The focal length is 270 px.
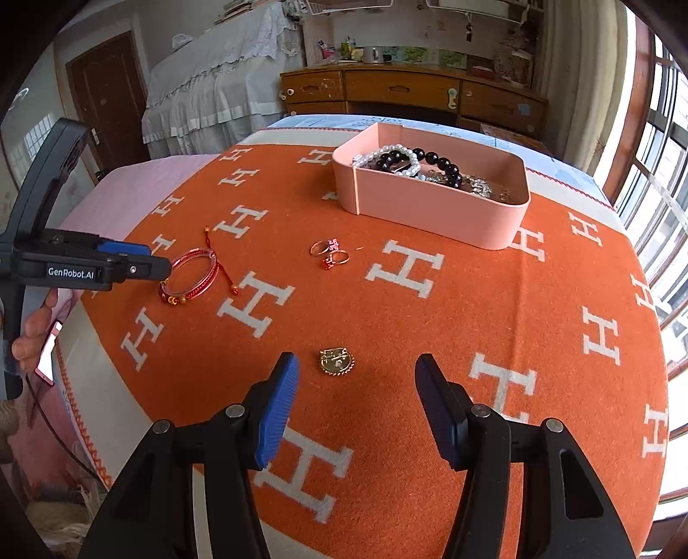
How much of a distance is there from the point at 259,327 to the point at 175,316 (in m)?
0.08

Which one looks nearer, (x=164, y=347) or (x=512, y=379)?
(x=512, y=379)

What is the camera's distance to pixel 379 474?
11.0cm

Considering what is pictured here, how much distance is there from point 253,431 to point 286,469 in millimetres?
72

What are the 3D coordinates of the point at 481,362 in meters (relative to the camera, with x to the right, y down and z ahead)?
(0.075, 0.040, 0.141)

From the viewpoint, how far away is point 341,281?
0.604 ft

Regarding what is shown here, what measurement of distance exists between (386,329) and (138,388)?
0.626ft

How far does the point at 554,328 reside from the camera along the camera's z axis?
0.481ft

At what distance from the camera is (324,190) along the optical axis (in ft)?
0.85

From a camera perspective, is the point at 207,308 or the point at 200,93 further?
the point at 200,93

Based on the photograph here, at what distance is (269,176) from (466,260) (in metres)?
0.25

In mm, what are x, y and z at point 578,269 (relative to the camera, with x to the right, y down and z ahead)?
(205, -24, 176)

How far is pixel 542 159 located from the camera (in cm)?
32.2

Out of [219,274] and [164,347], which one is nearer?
[164,347]

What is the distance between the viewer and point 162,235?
249 millimetres

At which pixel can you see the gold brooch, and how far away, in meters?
(337,362), 0.144 meters

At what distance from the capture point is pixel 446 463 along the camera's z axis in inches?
4.31

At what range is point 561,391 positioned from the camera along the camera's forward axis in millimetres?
120
